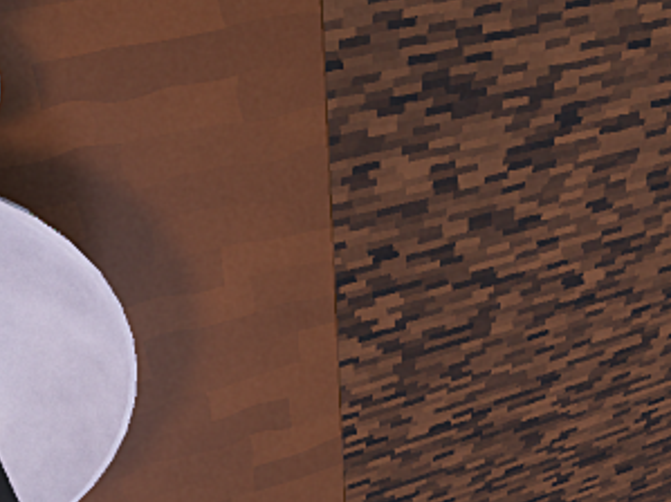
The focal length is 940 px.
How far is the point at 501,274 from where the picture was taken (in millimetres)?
1586

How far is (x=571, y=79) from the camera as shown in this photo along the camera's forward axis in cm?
145.1

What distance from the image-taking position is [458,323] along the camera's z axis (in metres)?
1.60

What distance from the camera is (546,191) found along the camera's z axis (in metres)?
1.54

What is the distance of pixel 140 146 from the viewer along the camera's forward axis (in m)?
0.42
